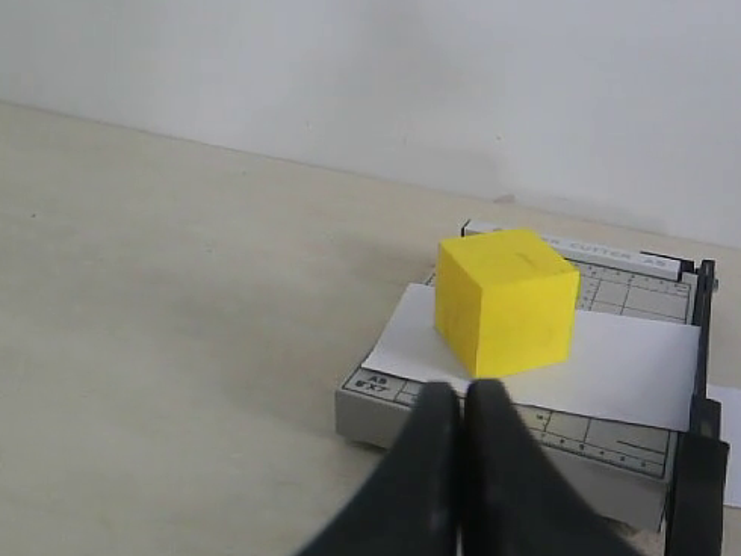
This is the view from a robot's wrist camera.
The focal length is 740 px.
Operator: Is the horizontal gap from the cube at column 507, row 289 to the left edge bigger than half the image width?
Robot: Yes
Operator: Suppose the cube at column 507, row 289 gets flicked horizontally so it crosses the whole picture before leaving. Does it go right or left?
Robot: Left
